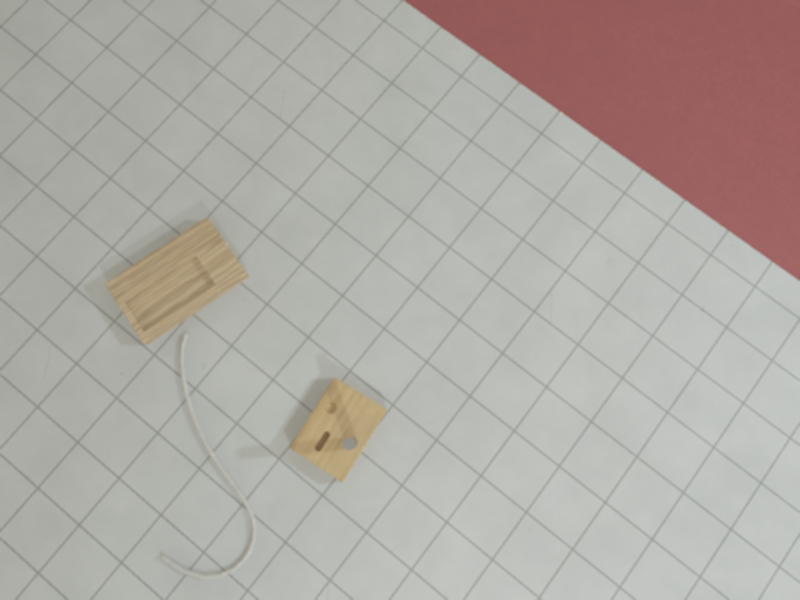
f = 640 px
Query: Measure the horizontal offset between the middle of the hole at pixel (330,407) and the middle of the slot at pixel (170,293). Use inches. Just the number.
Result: 7
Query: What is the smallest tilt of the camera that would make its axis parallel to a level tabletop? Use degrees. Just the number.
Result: 78
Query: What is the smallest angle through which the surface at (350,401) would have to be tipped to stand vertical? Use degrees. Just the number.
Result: 90
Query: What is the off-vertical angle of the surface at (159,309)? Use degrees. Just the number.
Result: 90
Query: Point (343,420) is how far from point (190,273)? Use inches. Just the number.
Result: 7
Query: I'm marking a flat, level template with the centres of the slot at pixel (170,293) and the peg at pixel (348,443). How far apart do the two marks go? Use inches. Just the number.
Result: 8
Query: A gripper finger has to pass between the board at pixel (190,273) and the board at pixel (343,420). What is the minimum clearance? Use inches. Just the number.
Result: 5
